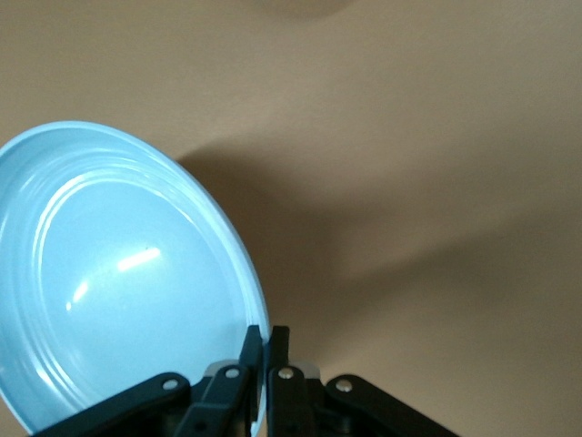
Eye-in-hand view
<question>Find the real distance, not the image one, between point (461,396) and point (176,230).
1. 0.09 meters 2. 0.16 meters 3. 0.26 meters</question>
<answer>3</answer>
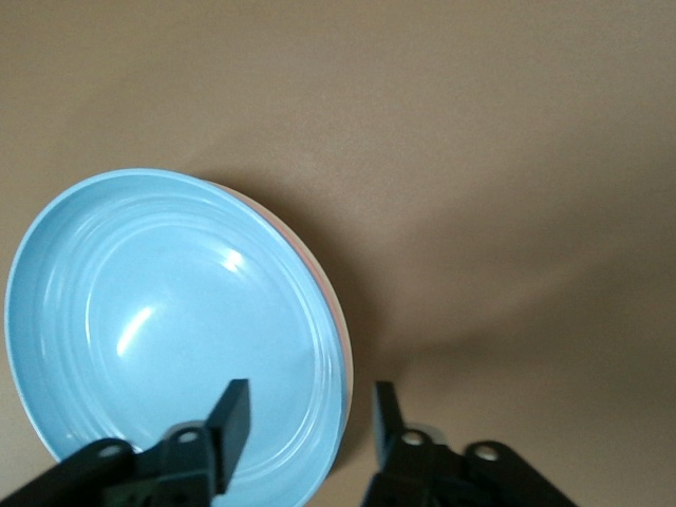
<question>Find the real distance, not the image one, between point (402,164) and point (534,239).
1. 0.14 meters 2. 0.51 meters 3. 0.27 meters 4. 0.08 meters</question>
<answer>4</answer>
